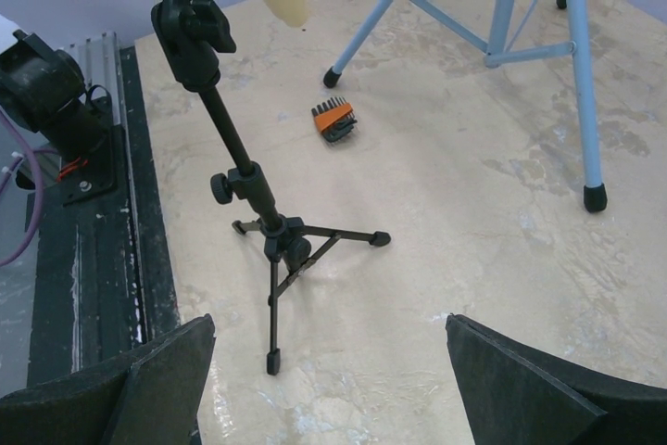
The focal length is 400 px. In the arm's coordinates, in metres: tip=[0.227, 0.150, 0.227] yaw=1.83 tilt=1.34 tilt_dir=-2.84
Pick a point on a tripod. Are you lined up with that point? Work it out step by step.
Tripod: pixel (188, 20)
Spot straight below the gripper: (370, 423)
Error right in the picture ≈ -0.057 m
Error up in the picture ≈ 0.128 m
Picture right, in the arm's axes = (cos(yaw), sin(yaw)) = (cos(1.83), sin(1.83)) = (-0.256, 0.967)
Picture up, in the arm's axes = (-sin(yaw), cos(yaw)) = (-0.967, -0.256)
Move = error right * picture right + error up * picture up = -0.057 * (-0.256, 0.967) + 0.128 * (-0.967, -0.256) = (-0.109, -0.088) m
Target = tip + move = (0.227, 0.150) + (-0.109, -0.088) = (0.118, 0.062) m
Length of the move = sqrt((-0.109)^2 + (-0.088)^2) = 0.140 m
Lined up (within 0.02 m)? 0.140 >= 0.02, so no
